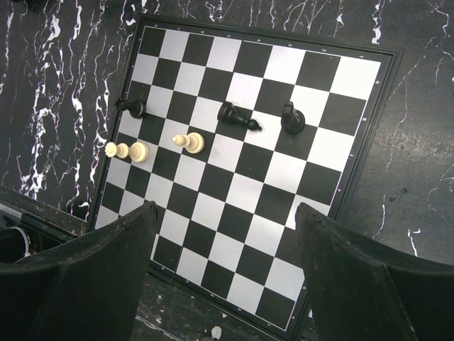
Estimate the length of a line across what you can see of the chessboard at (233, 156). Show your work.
Physical size ≈ 30.5 cm
Edges: (196, 289), (268, 32)
Size in pixels = √((268 − 196)² + (289 − 32)²) = 267 px
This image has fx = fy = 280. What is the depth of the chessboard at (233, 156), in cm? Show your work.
Distance = focal length × physical size ÷ size in pixels = 280 × 30.5 ÷ 267 = 32.0 cm
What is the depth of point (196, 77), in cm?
33.1
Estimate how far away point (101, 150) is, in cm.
41.8
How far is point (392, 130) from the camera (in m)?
0.27
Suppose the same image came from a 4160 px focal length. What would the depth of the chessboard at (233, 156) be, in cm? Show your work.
Distance = focal length × physical size ÷ size in pixels = 4160 × 30.5 ÷ 267 = 475.2 cm
